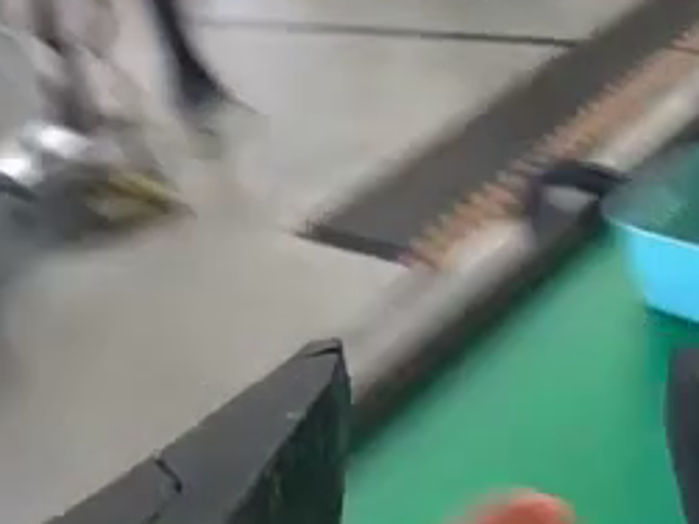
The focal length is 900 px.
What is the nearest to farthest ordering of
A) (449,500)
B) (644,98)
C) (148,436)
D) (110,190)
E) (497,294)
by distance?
(449,500) → (497,294) → (148,436) → (644,98) → (110,190)

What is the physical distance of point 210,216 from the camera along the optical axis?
2.914m

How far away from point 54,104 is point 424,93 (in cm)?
143.0

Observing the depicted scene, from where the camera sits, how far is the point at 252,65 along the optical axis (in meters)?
4.162

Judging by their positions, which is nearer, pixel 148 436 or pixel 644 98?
pixel 148 436

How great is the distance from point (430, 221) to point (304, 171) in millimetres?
690

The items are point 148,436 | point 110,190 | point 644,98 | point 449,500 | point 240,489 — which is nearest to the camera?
point 240,489

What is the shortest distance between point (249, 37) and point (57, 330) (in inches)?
97.25

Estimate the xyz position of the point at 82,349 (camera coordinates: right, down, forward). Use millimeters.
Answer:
(-679, 223, 2393)

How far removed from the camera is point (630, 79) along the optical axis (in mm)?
2944

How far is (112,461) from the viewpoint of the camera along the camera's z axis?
1.960m

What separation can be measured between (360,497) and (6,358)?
7.280ft

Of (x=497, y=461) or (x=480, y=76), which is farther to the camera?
(x=480, y=76)

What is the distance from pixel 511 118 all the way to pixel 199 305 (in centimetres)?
120.5

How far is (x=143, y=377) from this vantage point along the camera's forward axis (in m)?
2.210

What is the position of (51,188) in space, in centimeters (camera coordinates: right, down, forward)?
(-107.1, -27.1, 336.4)

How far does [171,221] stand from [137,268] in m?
0.286

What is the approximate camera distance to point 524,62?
3.330 meters

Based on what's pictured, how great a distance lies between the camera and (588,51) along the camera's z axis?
3.270 m

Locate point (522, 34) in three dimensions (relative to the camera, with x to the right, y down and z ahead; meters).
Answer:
(0.712, -0.932, 3.624)

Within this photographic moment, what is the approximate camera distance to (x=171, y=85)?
3.892 meters

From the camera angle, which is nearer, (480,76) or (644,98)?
(644,98)

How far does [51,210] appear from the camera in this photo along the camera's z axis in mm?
3296
